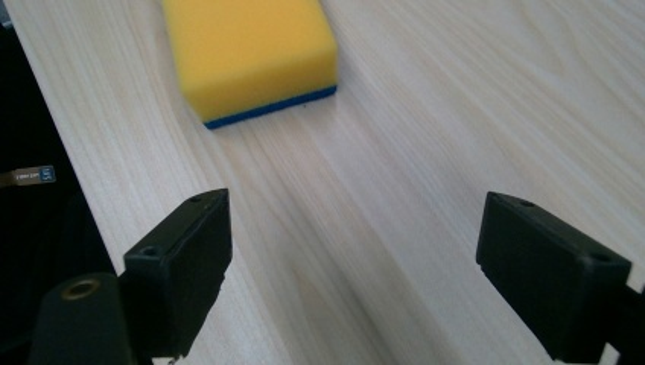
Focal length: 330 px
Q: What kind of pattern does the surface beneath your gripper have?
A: It has a streaky wood-grain pattern in pale tones.
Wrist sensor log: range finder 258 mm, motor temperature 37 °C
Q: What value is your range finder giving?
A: My range finder reads 258 mm.
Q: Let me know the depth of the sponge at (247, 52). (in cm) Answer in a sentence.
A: The distance from the camera to the sponge at (247, 52) is 14.1 cm.
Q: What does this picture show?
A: It shows a yellow and blue sponge on a light wood-grain surface, seen from above between the open black fingers of my gripper.
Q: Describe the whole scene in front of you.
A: My two black gripper fingers are open above a pale surface with a wood-grain look. A yellow sponge with a dark blue layer underneath lies near the top of the view, to the left of centre. Past the left edge of the surface it is mostly black, with a small brownish tag-like item showing.
